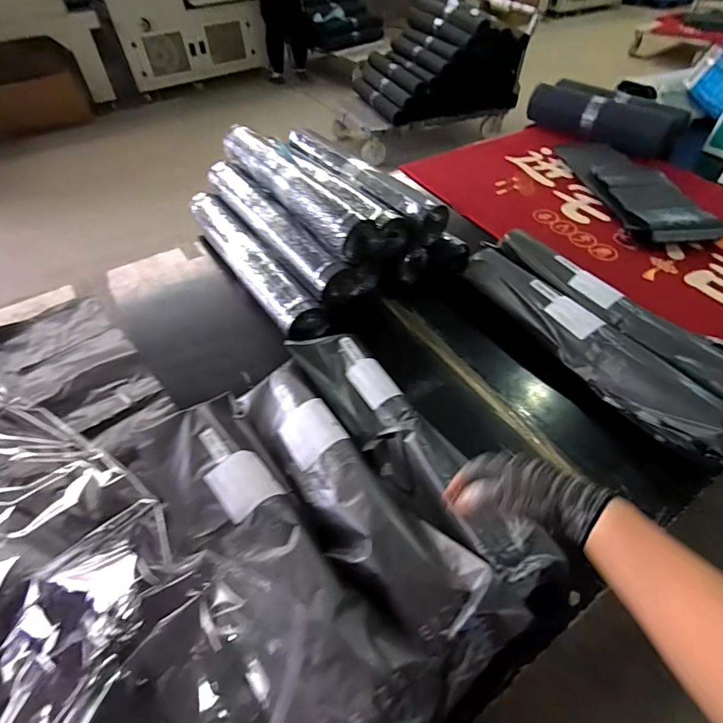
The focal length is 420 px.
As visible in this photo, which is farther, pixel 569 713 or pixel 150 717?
pixel 569 713

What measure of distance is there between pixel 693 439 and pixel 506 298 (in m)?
0.42

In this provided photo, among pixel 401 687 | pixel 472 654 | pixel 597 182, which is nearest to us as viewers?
pixel 401 687

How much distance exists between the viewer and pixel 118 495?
1.995ft

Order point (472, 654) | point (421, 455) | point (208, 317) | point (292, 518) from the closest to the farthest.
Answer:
point (472, 654) < point (292, 518) < point (421, 455) < point (208, 317)

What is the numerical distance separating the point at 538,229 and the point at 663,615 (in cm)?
101.3

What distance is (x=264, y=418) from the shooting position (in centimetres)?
75.9

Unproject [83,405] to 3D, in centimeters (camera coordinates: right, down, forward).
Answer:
(-52.5, 8.3, 80.0)

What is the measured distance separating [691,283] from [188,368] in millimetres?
1156

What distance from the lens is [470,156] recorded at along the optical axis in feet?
4.55

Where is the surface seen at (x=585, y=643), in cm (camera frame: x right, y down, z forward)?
(55.8, 69.9, 105.1)

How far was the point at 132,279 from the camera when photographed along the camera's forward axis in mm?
1034

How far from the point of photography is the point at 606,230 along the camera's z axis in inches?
44.45

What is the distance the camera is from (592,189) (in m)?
1.21

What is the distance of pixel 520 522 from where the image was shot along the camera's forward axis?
620mm

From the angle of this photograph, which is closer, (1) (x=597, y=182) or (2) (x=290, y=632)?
(2) (x=290, y=632)

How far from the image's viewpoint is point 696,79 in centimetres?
141.5

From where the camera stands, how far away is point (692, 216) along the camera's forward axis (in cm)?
107.2

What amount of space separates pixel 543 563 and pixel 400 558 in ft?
0.62

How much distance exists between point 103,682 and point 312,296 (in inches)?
26.85

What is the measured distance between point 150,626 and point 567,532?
20.56 inches

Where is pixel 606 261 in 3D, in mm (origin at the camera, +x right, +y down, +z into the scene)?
(611, -250, 1057)

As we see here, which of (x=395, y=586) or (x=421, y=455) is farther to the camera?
(x=421, y=455)
